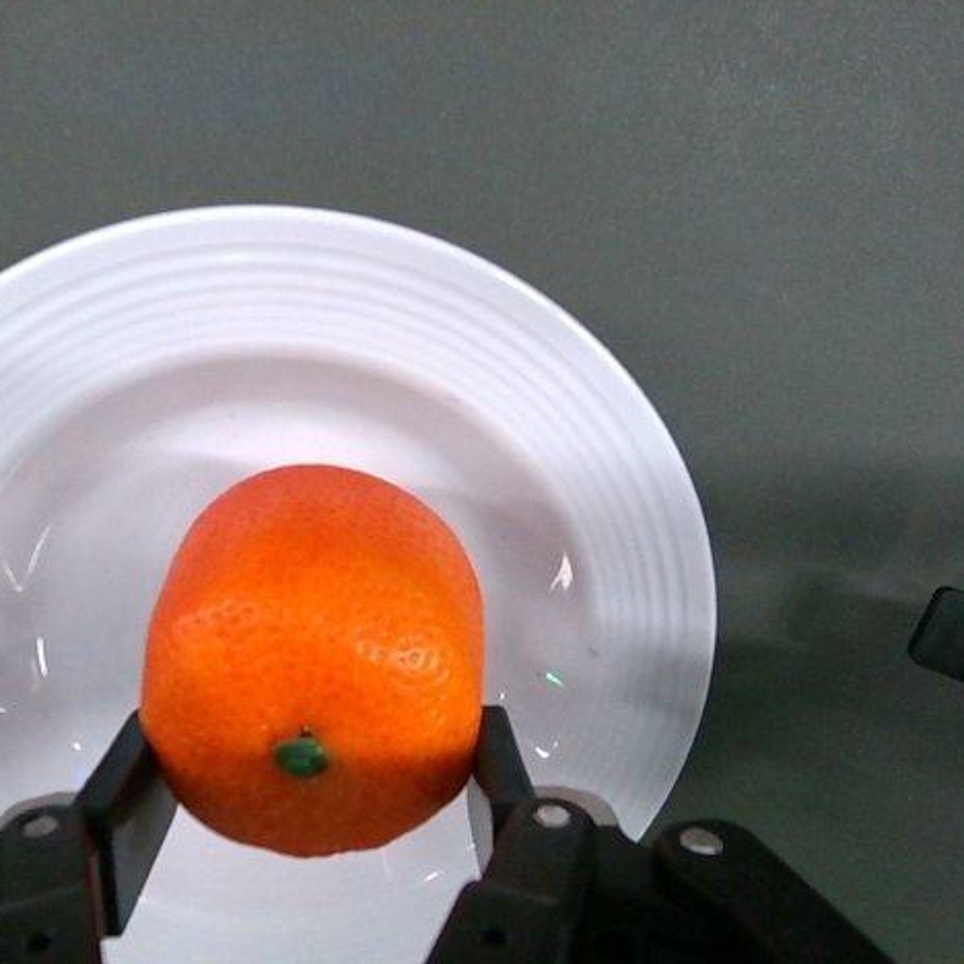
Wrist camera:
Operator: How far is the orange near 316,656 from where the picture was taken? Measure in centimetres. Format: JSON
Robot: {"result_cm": 12.9}
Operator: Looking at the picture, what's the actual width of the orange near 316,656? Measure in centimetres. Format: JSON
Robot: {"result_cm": 5.9}
